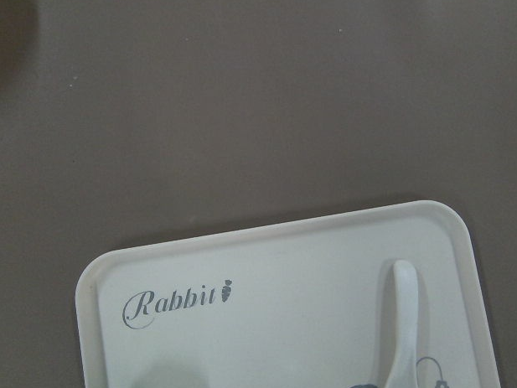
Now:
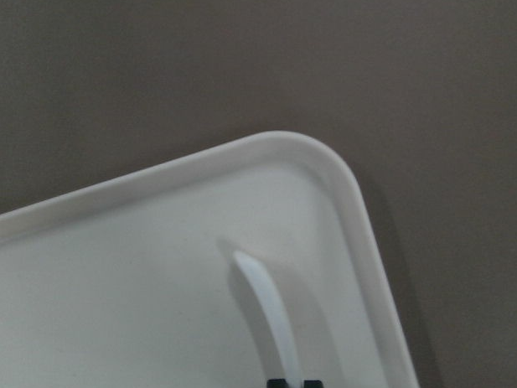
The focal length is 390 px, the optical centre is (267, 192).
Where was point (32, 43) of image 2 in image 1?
[291, 130]
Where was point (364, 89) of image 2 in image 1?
[470, 183]
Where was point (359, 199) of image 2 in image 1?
[468, 241]
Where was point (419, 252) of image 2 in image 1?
[491, 273]
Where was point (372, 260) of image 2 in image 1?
[470, 274]
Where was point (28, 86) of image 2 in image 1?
[287, 154]
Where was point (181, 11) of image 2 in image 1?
[377, 126]
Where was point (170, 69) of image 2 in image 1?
[368, 157]
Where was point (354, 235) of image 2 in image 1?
[461, 259]
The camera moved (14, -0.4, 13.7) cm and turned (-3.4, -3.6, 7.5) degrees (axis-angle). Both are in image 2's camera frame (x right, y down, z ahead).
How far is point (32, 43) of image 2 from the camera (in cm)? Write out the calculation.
Match in image 1: (291, 130)
Lens distortion: small
Without the rotation = (291, 130) rotated by (3.4, 3.6, -7.5) degrees = (306, 101)
Shift in x = 306 − 32 = 274 px
Pixels from centre = 306 − 267 = 39 px
Depth = (focal length × move right − pixels from centre × move ahead) ÷ shift = (390 × 14 − 39 × 13.7) ÷ 274 = (5460 − 534.3) ÷ 274 = 4925.7 ÷ 274 = 18.0 cm
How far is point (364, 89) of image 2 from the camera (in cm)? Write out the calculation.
Match in image 1: (470, 183)
Lens distortion: small
Without the rotation = (470, 183) rotated by (3.4, 3.6, -7.5) degrees = (499, 130)
Shift in x = 499 − 364 = 135 px
Pixels from centre = 499 − 267 = 232 px
Depth = (focal length × move right − pixels from centre × move ahead) ÷ shift = (390 × 14 − 232 × 13.7) ÷ 135 = (5460 − 3178.4) ÷ 135 = 2281.6 ÷ 135 = 16.9 cm
